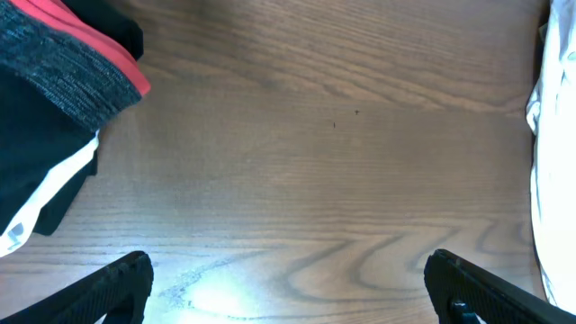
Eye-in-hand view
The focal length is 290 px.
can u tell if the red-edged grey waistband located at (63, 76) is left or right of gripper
left

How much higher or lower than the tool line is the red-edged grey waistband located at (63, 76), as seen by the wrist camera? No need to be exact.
up: 46 mm

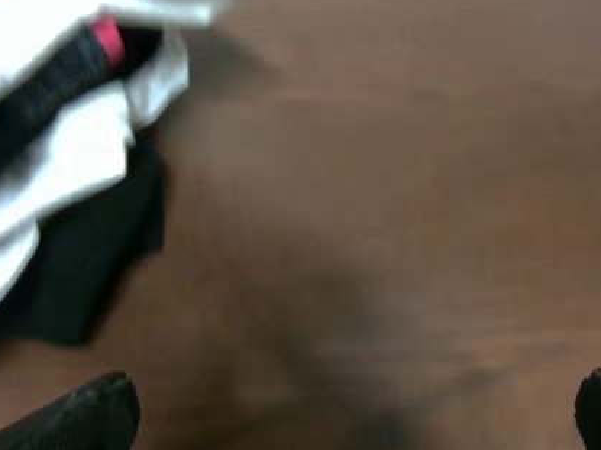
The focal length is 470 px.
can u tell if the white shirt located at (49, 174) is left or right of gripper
left

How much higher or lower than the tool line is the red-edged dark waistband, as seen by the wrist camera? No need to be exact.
up: 59 mm

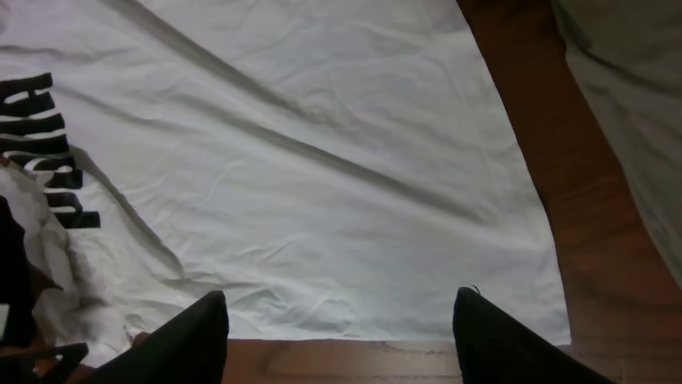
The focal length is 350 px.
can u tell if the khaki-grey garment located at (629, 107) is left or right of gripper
right

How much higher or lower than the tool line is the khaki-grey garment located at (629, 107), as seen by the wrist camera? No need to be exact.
up: 29 mm

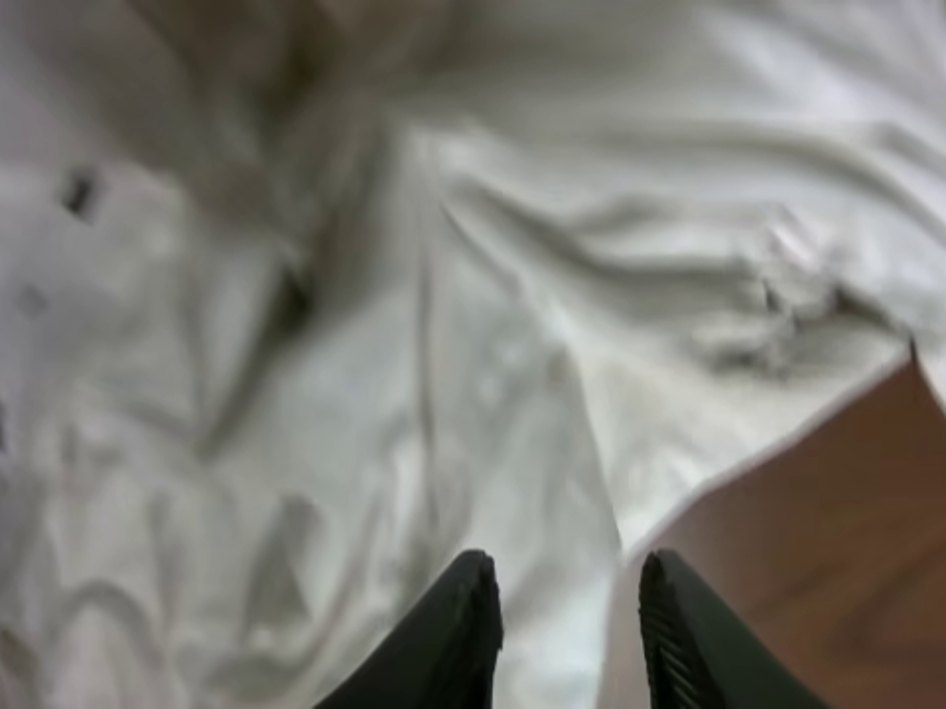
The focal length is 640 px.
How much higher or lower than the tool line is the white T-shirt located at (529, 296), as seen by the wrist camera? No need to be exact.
up: 14 mm

